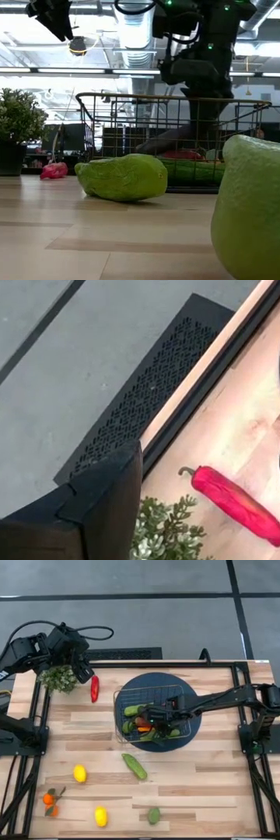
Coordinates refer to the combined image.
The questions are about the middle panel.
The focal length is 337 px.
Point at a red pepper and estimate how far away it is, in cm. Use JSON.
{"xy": [236, 505], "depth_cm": 38.3}
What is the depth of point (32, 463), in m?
1.557
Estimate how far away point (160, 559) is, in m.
0.277
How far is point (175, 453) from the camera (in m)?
0.459
